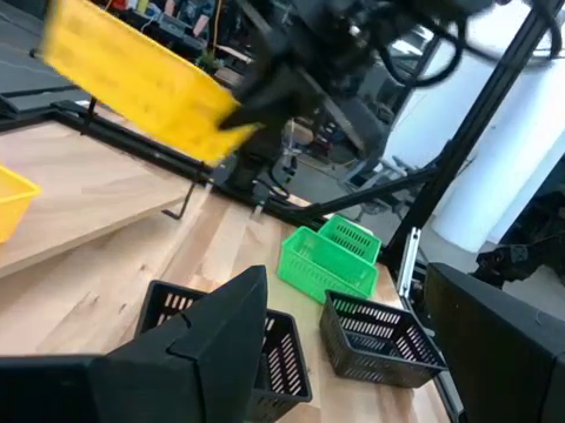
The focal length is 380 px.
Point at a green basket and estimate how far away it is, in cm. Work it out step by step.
Location: (339, 229)
Endpoints: (327, 223), (378, 252)
Size in the image = sqrt((378 - 327)^2 + (252 - 223)^2) = 59 px
Actual size: about 12.0 cm
Distance = focal length * actual size / size in the image = 380 * 12.0 / 59 = 77.3 cm
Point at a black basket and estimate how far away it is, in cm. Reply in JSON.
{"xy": [390, 333], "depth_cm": 56.5}
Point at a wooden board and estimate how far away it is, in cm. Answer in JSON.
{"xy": [104, 192], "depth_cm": 48.1}
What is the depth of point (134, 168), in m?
0.582
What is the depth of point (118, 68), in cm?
27.7
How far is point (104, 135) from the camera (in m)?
0.712
